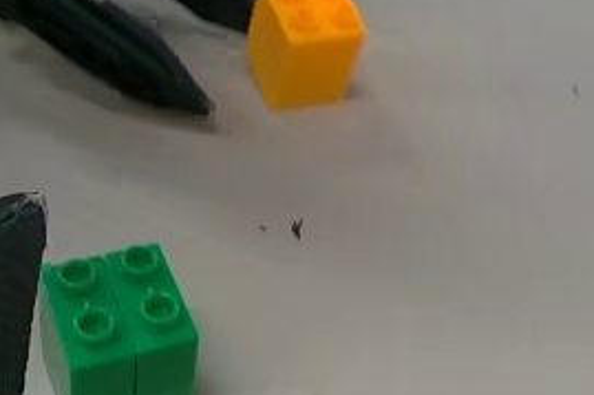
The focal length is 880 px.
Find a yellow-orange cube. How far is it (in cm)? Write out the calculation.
Position in the image: (303, 27)
Edge pixels: (249, 47), (365, 31)
Span in the image = √((365 − 249)² + (47 − 31)²) = 117 px
True span ≈ 4.4 cm
Distance from the camera = focal length × true span / span in the image = 880 × 4.4 / 117 = 33.1 cm
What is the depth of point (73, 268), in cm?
20.6
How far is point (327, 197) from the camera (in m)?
0.287
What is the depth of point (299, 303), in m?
0.251
